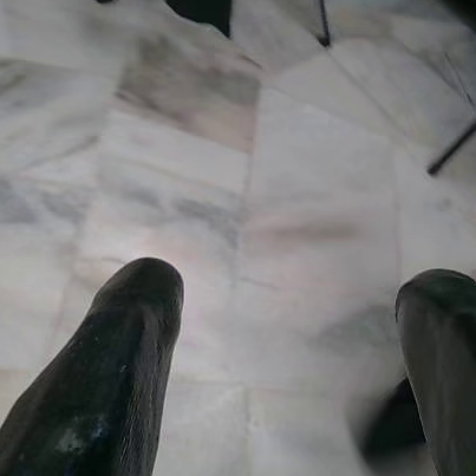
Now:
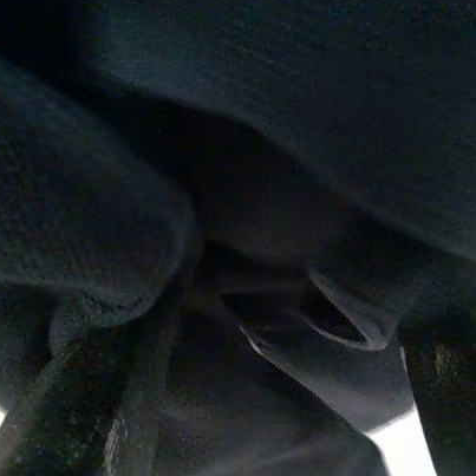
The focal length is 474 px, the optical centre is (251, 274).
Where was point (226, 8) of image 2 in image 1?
out of view
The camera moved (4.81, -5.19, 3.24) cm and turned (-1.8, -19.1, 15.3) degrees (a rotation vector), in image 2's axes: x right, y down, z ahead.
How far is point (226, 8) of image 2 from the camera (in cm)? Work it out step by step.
Same point in image 1: out of view, so can't triangulate
Depth ≈ 5.1 cm
